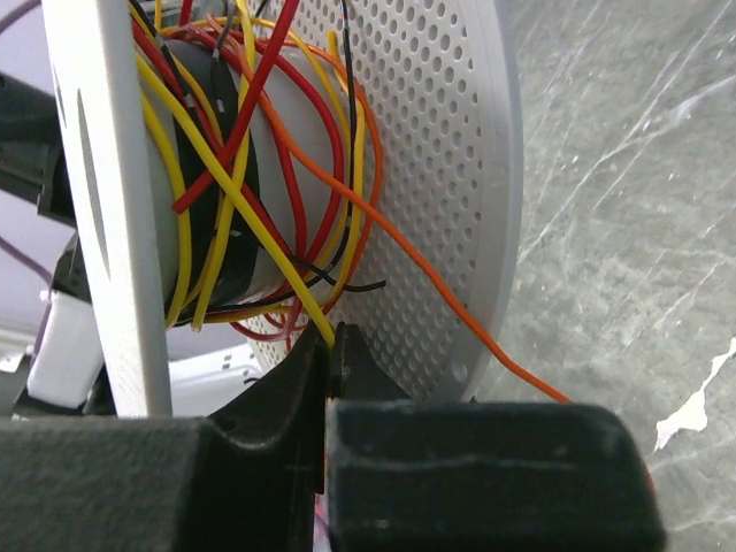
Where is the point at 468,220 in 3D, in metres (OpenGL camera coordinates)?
(0.024, 0.013, -0.121)

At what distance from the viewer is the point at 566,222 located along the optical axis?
1.236ft

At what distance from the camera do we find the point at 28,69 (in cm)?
62.5

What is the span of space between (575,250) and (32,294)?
796 mm

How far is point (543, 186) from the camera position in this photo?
0.42m

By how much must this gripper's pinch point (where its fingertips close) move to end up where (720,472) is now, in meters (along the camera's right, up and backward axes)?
(0.166, -0.069, -0.074)

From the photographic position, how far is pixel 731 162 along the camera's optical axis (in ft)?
0.84

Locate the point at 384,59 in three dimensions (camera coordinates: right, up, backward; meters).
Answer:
(0.004, 0.058, -0.134)

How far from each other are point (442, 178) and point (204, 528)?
105 millimetres

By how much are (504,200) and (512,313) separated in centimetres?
32.3

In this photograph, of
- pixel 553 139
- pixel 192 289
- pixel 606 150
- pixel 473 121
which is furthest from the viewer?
pixel 553 139

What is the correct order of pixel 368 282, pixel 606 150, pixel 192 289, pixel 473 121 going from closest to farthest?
pixel 473 121, pixel 192 289, pixel 368 282, pixel 606 150

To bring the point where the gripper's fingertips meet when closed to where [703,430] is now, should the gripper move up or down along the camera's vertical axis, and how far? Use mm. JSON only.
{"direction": "down", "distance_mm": 55}

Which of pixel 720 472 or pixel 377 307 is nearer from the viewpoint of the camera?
pixel 377 307

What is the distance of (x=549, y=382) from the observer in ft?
1.15

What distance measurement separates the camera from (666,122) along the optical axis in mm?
307

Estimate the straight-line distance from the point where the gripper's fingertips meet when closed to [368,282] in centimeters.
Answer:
2.3

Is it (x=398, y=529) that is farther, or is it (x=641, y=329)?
(x=641, y=329)

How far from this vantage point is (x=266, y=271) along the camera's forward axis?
0.523ft

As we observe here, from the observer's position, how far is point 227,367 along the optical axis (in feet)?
1.60

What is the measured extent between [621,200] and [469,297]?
252 millimetres

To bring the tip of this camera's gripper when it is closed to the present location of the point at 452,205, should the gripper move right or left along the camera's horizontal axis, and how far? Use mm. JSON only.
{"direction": "right", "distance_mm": 30}

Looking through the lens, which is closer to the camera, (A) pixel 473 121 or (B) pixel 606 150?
(A) pixel 473 121

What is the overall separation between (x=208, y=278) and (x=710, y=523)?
23.9 cm

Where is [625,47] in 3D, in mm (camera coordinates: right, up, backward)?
(187, 167, -364)

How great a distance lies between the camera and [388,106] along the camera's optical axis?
13.8 centimetres

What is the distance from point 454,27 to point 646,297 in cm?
23.6
